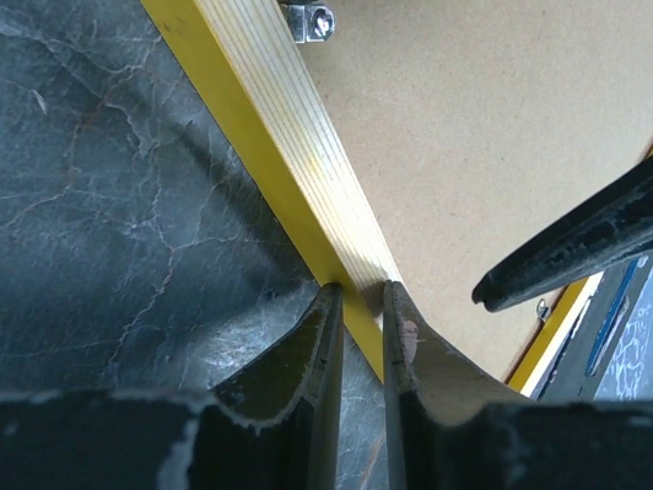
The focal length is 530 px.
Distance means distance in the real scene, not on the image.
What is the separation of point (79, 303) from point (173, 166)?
33mm

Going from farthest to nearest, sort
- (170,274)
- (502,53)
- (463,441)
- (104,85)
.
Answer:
(502,53)
(170,274)
(104,85)
(463,441)

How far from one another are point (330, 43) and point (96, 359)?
8.9cm

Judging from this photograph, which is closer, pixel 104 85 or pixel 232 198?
pixel 104 85

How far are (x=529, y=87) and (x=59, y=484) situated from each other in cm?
19.8

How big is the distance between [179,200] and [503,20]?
123 mm

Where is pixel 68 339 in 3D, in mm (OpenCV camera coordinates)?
(-51, 19, 111)

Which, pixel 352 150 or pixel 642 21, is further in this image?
pixel 642 21

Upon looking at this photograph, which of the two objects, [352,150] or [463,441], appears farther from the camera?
[352,150]

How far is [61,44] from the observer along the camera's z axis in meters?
0.093

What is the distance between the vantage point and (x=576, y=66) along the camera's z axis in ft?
0.696

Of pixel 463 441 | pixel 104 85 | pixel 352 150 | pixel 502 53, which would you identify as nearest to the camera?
pixel 463 441

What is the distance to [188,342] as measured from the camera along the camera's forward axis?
0.131 meters

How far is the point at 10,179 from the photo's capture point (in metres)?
0.094

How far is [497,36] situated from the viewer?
17.0 cm

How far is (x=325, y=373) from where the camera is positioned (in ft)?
0.289

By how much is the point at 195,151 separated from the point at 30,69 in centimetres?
3.4

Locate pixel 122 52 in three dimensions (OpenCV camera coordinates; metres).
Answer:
(-0.038, -0.036, 0.100)

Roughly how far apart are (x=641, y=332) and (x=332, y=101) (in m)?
0.484

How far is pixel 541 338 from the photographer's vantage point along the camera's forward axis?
26.4 cm

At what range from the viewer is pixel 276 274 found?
0.474ft

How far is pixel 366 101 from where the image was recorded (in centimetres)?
14.2

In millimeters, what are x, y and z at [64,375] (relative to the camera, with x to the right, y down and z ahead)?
(-53, 26, 113)
